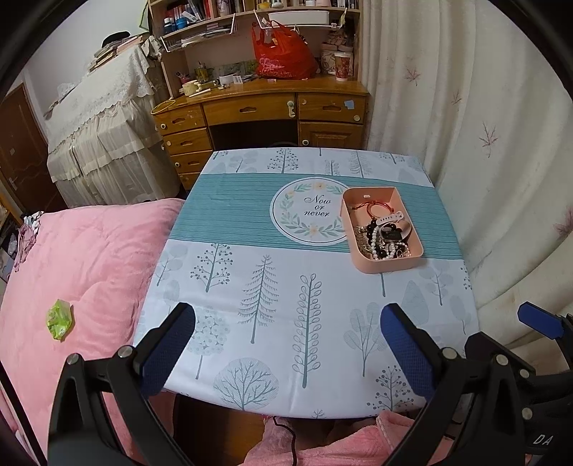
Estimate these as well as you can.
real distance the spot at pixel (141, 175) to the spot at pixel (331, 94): 125.5 cm
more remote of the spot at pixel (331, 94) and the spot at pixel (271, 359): the spot at pixel (331, 94)
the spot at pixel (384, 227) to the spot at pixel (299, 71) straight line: 101.2 cm
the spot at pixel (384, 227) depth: 40.6 cm
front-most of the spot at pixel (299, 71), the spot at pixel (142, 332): the spot at pixel (142, 332)
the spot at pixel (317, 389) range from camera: 27.0 cm
